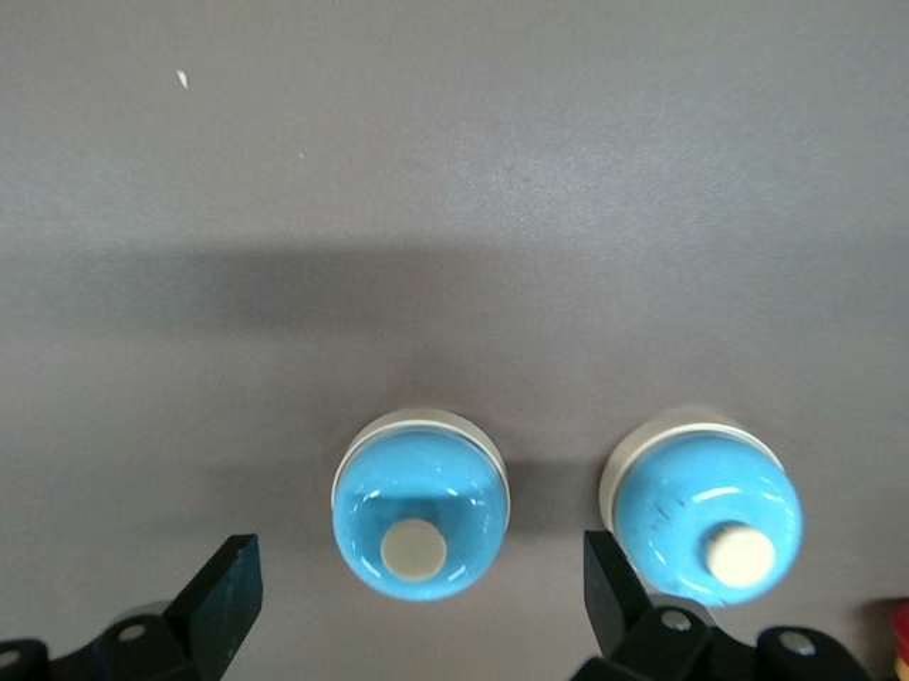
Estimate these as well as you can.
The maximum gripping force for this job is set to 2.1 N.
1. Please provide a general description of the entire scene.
Two glossy, rounded light-blue objects, each with a cream-coloured rim and a cream-coloured knob, rest on a plain grey surface. Black gripper fingers enter from the bottom of the view, and a small part of a red and yellow object is visible at the right edge. Soft shadows fall across the surface.
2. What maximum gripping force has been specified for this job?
2.1 N
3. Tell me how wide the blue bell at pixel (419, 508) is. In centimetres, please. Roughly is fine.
about 6 cm
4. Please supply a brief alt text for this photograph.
Two light-blue domed objects near black gripper fingers
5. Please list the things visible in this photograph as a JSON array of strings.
["light-blue domed object with cream knob", "light-blue domed object with cream knob", "black gripper fingers", "partly visible red and yellow object", "grey surface"]
